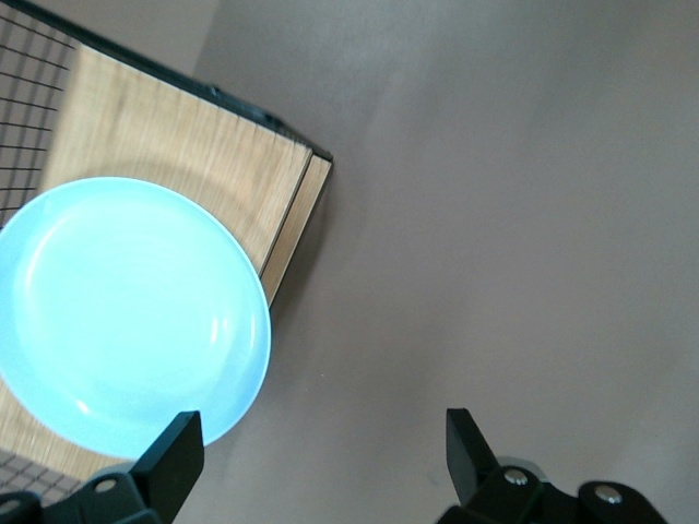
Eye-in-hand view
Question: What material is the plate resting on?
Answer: Wood

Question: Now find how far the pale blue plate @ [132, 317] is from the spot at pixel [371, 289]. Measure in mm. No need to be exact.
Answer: 230 mm

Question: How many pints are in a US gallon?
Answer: There are 8 US pints in a US gallon.

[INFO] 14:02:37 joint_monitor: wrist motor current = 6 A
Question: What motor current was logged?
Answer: The logged wrist motor current was 6 A.

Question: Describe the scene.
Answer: A light blue plate sits on a pale wooden surface with a black edge and dark wire mesh beside it. Below is a plain grey floor, and two black gripper fingers reach in from the bottom of the view.

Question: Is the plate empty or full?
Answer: Empty

